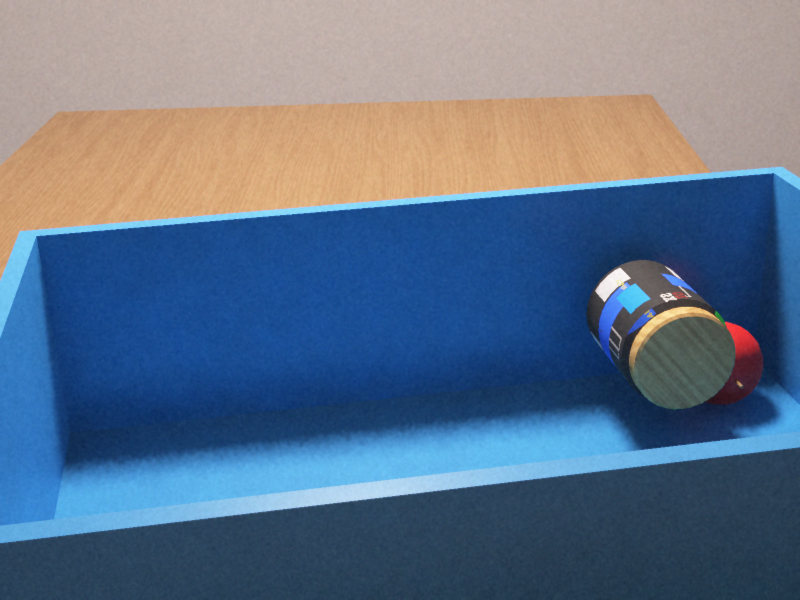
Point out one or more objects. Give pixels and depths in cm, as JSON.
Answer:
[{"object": "jar", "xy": [661, 334], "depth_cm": 80.4}]

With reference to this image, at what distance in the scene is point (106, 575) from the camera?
1.673 feet

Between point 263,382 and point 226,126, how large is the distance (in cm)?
89.1

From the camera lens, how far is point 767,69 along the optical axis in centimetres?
334.6

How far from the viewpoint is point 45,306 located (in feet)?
2.79

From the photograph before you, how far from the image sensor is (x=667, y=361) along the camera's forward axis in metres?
0.81

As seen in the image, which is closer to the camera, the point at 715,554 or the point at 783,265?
the point at 715,554

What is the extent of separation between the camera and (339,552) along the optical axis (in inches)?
20.68

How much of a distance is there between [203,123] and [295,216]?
3.071ft

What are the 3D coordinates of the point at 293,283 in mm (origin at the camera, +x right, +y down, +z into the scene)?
(-82, -13, 887)

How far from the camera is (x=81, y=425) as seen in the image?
2.974 feet

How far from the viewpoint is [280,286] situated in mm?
886

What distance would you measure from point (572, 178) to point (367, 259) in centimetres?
62.7

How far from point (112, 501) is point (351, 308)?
0.23m

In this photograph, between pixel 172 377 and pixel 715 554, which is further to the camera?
pixel 172 377

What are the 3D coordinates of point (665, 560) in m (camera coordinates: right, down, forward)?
(0.129, 0.127, 0.559)

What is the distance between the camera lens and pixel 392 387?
36.94 inches
